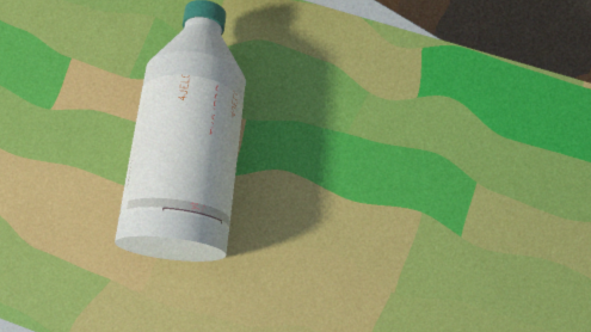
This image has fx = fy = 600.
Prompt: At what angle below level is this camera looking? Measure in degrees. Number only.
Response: 70

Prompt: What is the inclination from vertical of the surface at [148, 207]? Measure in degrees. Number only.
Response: 72

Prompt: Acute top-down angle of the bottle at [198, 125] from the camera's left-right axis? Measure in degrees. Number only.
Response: 86

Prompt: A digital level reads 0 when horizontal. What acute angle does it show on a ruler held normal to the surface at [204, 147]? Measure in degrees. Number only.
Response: 60

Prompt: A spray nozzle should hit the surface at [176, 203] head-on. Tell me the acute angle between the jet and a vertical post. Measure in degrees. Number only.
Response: 9

